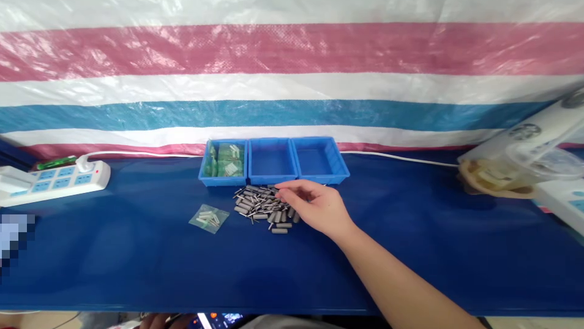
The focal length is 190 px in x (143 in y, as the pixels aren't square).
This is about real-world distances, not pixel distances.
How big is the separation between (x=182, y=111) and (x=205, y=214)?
27.7cm

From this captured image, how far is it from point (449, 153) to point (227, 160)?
54.6cm

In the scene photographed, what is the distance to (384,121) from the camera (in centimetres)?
46.6

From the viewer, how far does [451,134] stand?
1.697 feet

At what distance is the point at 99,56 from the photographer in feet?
0.841

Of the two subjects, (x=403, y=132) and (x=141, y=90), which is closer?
(x=141, y=90)

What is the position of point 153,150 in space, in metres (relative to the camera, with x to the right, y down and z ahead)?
(-0.340, -0.050, 0.420)

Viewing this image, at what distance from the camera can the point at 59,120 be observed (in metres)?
0.313

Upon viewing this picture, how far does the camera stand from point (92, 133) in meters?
0.349

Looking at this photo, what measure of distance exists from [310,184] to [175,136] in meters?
0.335

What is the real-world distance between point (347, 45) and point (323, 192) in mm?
287

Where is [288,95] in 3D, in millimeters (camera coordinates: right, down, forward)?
(-12, -168, 385)

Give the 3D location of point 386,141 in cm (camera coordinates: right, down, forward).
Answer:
(20.6, -6.7, 51.7)

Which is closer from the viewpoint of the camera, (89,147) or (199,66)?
(199,66)

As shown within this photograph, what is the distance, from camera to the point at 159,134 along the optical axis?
390 millimetres

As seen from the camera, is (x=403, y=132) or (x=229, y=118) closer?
(x=229, y=118)

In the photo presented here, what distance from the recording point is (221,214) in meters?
0.344

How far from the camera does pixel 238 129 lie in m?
0.431

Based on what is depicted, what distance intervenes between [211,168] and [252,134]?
0.140m

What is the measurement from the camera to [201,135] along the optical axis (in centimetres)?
42.4

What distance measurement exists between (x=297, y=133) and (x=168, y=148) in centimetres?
31.7
